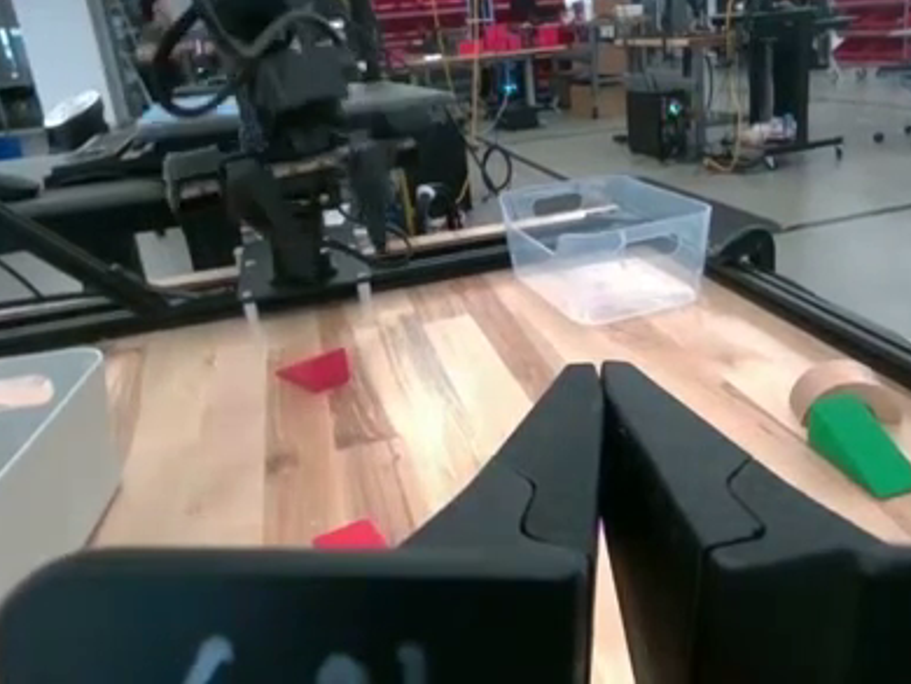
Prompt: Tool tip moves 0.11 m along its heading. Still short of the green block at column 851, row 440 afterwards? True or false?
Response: True

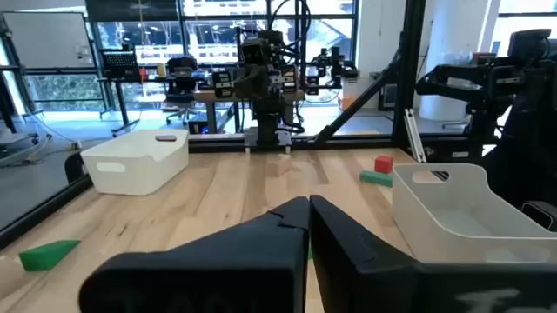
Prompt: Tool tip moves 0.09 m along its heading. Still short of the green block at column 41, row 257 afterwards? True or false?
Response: True

